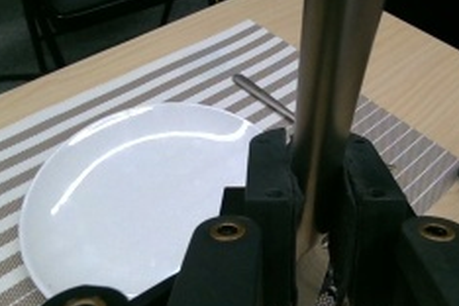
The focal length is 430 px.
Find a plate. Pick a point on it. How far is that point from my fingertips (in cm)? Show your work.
Where the fingertips would meet: pixel (308, 173), depth ≈ 11.4 cm
Plate: pixel (126, 187), depth ≈ 33.4 cm
Ahead = object depth - fingertip depth = 33.4 - 11.4 = 22.0 cm
Right of the fingertips ≈ -12.4 cm
Down from the fingertips ≈ 2.5 cm
Distance = √(ahead² + right² + down²) = √(22.0² + (-12.4)² + 2.5²) = 25.4 cm
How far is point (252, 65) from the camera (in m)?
0.453
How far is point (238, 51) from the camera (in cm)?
46.7
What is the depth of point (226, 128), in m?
0.373
